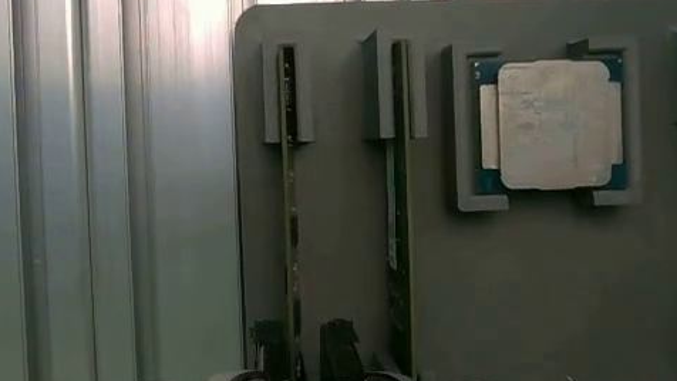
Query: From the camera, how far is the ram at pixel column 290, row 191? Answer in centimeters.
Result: 18.7 centimeters
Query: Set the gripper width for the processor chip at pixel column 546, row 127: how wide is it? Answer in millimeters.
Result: 43 millimeters
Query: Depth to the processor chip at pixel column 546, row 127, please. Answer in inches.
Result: 7.3 inches
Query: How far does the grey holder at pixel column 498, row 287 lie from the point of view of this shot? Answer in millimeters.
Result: 200 millimeters
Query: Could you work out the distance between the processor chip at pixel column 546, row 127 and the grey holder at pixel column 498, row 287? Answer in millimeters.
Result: 60 millimeters
